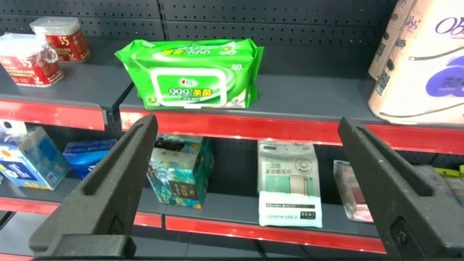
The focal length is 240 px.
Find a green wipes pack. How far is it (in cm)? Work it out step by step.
Pixel: (190, 72)
Edges: (129, 75), (257, 73)
Apparent span = √((257 − 129)² + (75 − 73)²) = 128 px
Real span ≈ 19.5 cm
Distance = focal length × real span / apparent span = 240 × 19.5 / 128 = 36.6 cm
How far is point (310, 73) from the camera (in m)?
0.501
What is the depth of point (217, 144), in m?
0.852
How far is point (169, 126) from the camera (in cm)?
40.9
